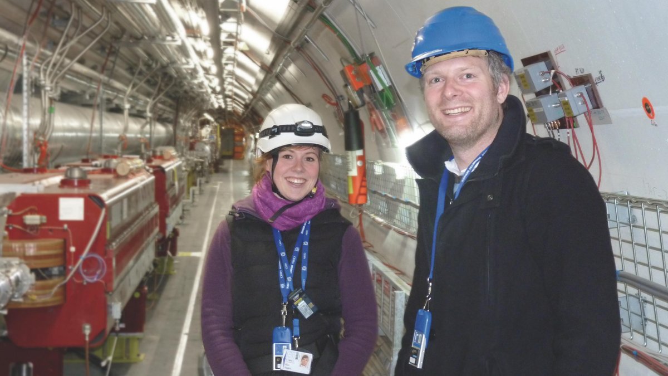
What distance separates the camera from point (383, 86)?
14.6ft

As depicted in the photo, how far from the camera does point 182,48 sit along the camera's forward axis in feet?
22.6

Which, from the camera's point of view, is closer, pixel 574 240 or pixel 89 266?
pixel 574 240

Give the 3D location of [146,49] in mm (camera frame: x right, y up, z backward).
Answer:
(-2458, 1806, -7832)

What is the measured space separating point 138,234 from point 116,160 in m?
0.83

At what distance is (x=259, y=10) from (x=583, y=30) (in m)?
4.65

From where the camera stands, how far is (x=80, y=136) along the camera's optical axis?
634 cm

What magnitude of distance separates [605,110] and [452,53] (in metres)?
0.77

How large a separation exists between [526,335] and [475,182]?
36 centimetres

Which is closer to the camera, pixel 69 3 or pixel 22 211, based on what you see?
pixel 22 211

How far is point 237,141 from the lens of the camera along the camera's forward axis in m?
34.1

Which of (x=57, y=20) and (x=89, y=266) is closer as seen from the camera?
(x=89, y=266)

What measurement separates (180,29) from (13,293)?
3129 mm

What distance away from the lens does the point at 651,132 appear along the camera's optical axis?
6.00 ft

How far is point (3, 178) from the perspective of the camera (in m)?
3.86

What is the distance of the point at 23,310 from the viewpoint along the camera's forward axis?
3602mm

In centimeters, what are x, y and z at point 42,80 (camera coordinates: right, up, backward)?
(-243, 90, -499)

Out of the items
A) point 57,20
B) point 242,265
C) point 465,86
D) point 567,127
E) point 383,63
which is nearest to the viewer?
point 465,86

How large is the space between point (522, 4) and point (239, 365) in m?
1.68

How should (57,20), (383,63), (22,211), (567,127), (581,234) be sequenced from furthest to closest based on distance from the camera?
(57,20)
(383,63)
(22,211)
(567,127)
(581,234)

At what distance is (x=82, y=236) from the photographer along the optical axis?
3646 millimetres

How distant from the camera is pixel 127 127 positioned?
8961 millimetres

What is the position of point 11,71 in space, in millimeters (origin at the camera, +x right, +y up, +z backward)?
(-2583, 938, -4801)
